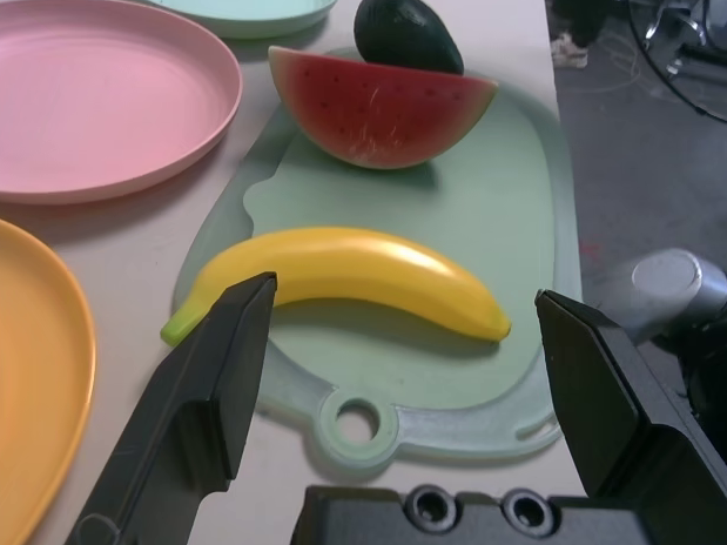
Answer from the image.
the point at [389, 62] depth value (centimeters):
35.5
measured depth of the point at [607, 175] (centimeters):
159.3
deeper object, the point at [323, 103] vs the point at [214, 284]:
point at [323, 103]
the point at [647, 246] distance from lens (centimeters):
140.0
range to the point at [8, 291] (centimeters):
21.7
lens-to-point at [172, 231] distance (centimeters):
26.4
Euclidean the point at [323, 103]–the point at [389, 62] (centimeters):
10.0
